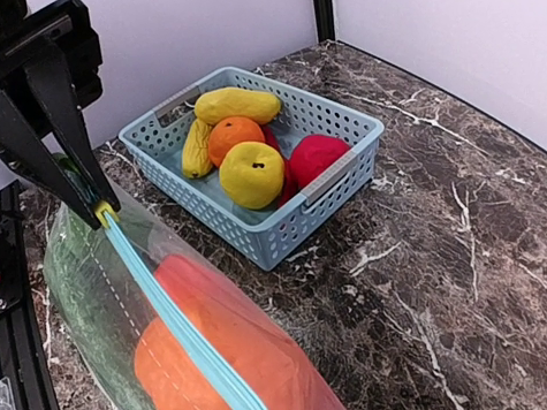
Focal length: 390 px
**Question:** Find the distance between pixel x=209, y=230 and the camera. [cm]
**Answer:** 47.4 cm.

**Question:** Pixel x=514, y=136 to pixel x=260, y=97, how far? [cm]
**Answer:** 38.1 cm.

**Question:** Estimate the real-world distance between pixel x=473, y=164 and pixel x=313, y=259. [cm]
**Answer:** 26.4 cm.

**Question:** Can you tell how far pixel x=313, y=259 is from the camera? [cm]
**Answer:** 42.3 cm.

